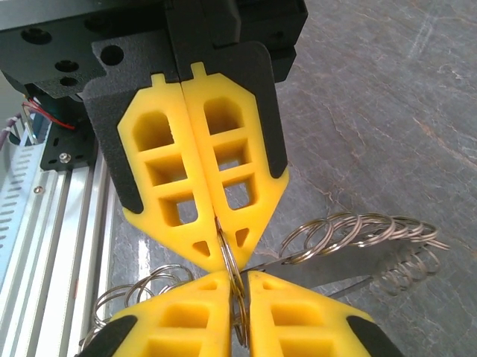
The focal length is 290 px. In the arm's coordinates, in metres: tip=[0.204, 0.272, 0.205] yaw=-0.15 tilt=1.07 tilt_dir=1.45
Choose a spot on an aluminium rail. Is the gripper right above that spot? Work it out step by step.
Aluminium rail: at (45, 245)
Spot straight below the gripper: (257, 345)
Gap right in the picture ≈ -0.230 m
Gap up in the picture ≈ 0.098 m
Picture right, in the arm's axes = (cos(yaw), sin(yaw)) = (cos(-0.15), sin(-0.15)) = (0.989, -0.149)
Picture up, in the arm's axes = (-sin(yaw), cos(yaw)) = (0.149, 0.989)
Move = gap right * picture right + gap up * picture up = -0.230 * (0.989, -0.149) + 0.098 * (0.149, 0.989) = (-0.213, 0.131) m
New position = tip + move = (0.204, 0.272) + (-0.213, 0.131) = (-0.009, 0.403) m
Length of the move = sqrt((-0.213)^2 + 0.131^2) = 0.250 m
Lined up (within 0.02 m)? 0.250 >= 0.02, so no
